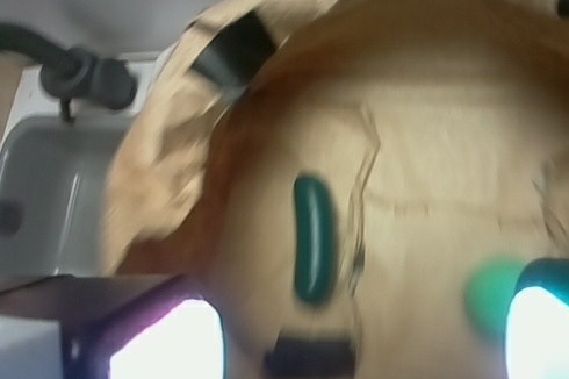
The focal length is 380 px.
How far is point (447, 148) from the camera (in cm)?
22.6
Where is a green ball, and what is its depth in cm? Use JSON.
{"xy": [490, 288], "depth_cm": 19.2}
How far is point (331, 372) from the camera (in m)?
0.210
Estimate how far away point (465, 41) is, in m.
0.215
